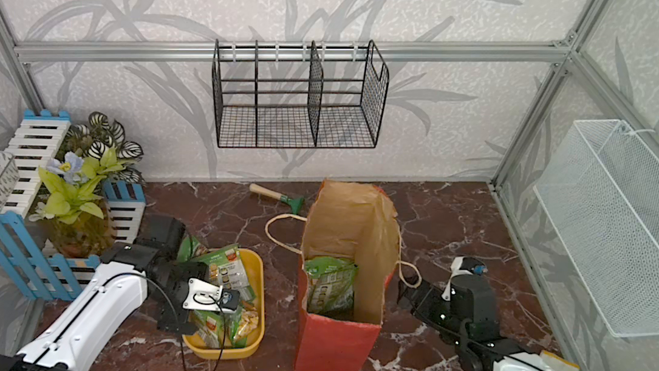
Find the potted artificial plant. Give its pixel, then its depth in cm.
(76, 205), 85.1 cm
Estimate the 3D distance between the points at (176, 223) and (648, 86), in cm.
87.0
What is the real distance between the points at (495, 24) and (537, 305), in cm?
61.8
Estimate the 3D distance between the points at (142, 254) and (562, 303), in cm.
95.6
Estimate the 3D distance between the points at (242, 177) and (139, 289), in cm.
71.5
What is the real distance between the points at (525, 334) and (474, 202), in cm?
37.7
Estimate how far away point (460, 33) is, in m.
0.961
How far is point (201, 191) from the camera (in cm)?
121.4
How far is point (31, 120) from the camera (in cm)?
96.5
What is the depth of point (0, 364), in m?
0.440
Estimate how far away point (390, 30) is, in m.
0.957
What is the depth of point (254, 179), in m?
1.265
